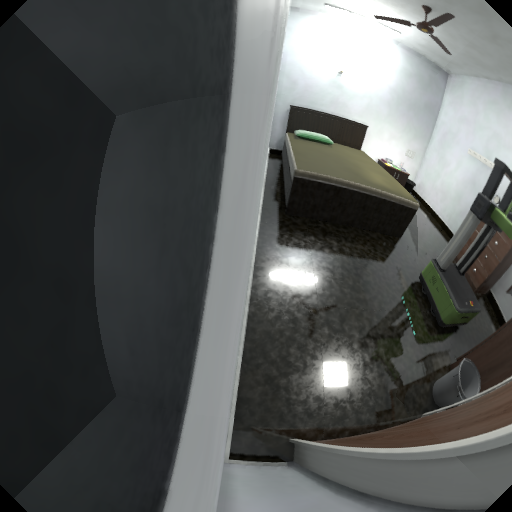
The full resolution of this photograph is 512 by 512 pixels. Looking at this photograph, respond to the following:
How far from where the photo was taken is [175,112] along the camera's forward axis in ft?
0.563

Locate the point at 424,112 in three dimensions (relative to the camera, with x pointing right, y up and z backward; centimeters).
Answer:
(309.9, 263.9, -222.7)

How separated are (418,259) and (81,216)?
2448 mm

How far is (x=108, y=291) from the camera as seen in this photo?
0.414ft

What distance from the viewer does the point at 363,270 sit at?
1505 mm

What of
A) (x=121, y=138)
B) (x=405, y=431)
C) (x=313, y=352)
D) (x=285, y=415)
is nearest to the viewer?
(x=121, y=138)

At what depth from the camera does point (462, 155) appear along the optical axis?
71.97 inches

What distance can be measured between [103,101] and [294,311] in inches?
48.57

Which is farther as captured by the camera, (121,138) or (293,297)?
(293,297)

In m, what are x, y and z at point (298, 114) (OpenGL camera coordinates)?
(0.692, 2.303, -2.772)

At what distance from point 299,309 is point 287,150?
209.6 cm

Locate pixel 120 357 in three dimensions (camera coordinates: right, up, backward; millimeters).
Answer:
(-120, -90, -140)

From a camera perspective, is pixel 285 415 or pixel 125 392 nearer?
pixel 125 392

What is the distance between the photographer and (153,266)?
0.663ft

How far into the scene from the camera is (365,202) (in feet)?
5.661

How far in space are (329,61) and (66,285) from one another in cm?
386.5

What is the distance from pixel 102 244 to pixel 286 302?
1188mm

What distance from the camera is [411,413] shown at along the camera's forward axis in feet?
2.309

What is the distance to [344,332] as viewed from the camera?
1106 millimetres

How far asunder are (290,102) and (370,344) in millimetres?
3447

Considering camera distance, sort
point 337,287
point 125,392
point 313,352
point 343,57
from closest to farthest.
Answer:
point 125,392 → point 313,352 → point 337,287 → point 343,57

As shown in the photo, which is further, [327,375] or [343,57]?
[343,57]

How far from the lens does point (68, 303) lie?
84 mm
